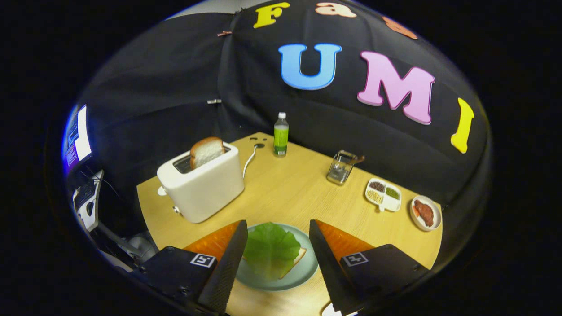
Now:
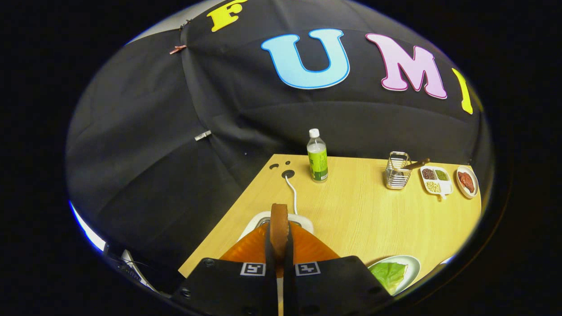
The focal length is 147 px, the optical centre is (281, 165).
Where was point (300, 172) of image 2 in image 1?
[269, 147]
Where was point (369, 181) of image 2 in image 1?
[316, 169]
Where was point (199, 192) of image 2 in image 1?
[190, 143]
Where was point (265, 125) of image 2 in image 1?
[261, 107]
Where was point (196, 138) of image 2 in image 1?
[208, 101]
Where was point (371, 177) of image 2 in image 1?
[319, 168]
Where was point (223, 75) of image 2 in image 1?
[247, 62]
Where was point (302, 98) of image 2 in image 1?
[292, 94]
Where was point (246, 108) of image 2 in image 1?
[252, 91]
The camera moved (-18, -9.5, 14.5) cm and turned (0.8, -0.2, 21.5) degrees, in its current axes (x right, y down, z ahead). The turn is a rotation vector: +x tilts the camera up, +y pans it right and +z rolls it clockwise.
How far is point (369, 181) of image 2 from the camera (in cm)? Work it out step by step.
In image 1: (316, 169)
Lens distortion: too large to triangulate
Depth ≈ 46.5 cm
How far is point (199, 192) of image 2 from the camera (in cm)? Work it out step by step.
In image 1: (190, 143)
Lens distortion: too large to triangulate
Depth ≈ 71.3 cm
